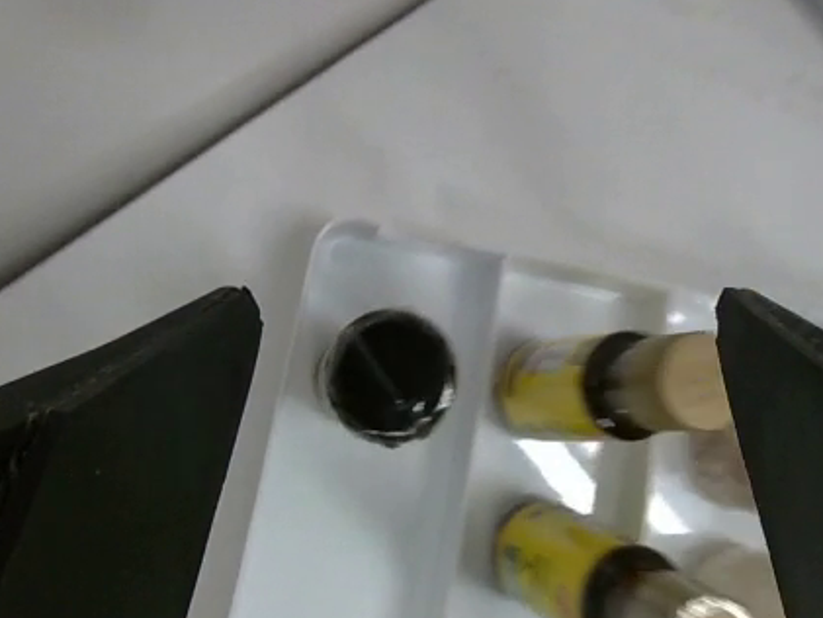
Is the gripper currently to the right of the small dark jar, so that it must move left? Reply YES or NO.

YES

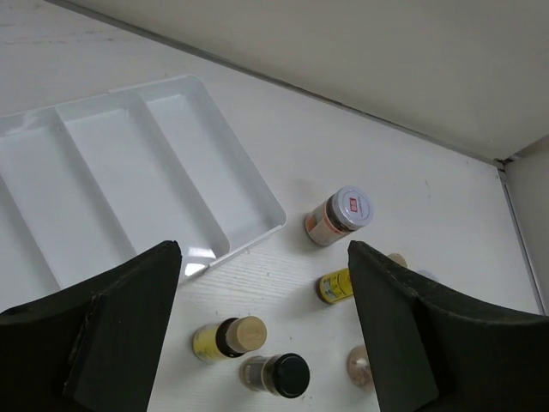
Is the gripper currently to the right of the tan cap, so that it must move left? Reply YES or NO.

YES

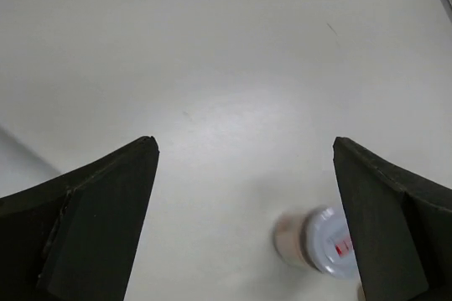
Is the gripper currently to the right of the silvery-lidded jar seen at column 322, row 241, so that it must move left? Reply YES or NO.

NO

